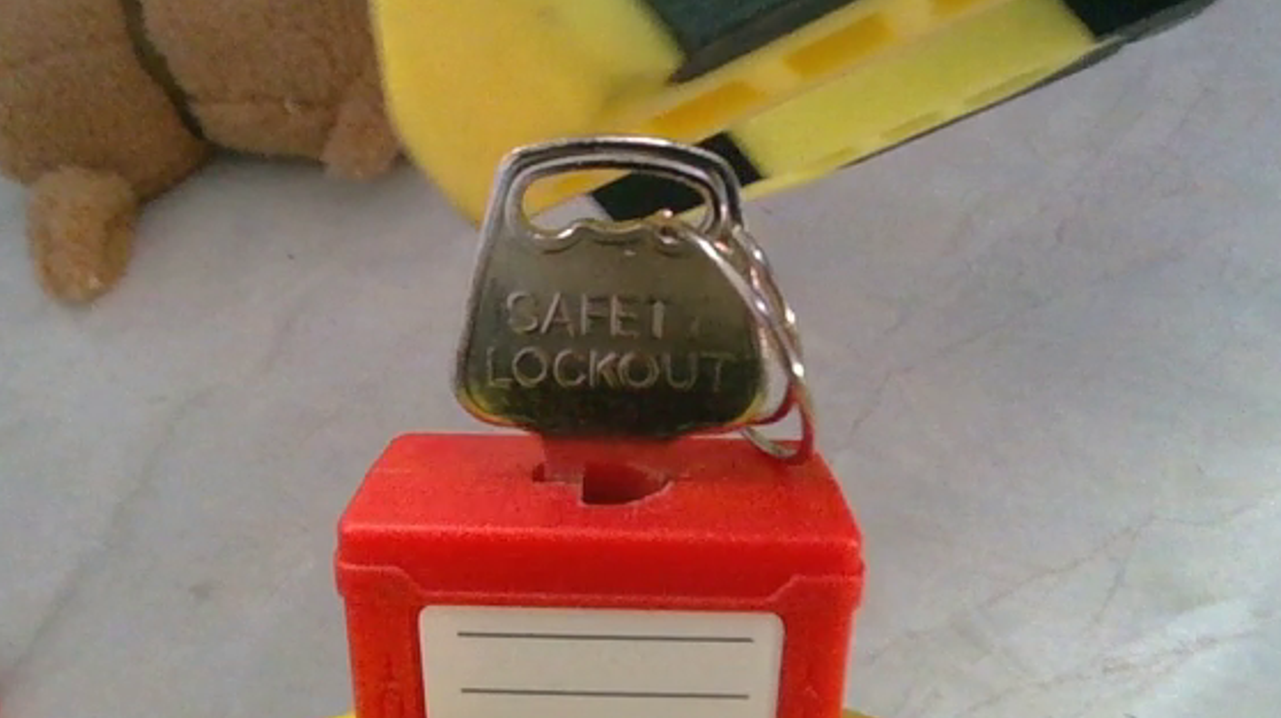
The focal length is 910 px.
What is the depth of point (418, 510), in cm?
6.7
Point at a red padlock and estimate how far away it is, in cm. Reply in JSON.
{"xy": [600, 560], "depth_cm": 6.4}
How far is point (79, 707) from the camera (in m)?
0.270
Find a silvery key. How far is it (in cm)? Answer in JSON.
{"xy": [604, 342], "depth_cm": 7.5}
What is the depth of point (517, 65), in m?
0.065
